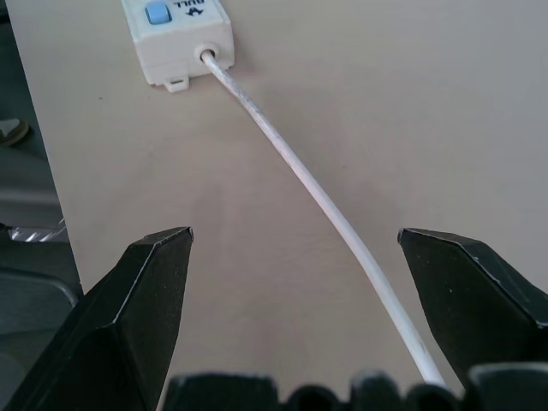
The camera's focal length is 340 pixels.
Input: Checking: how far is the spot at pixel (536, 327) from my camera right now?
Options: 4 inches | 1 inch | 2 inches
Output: 2 inches
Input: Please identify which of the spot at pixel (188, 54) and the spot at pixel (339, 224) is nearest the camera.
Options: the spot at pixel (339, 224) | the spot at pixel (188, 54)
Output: the spot at pixel (339, 224)
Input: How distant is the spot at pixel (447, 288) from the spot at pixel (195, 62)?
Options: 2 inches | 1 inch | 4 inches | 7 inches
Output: 7 inches
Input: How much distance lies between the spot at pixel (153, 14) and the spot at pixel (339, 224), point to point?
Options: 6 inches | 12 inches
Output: 6 inches
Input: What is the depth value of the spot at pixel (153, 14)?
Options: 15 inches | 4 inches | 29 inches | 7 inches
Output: 7 inches
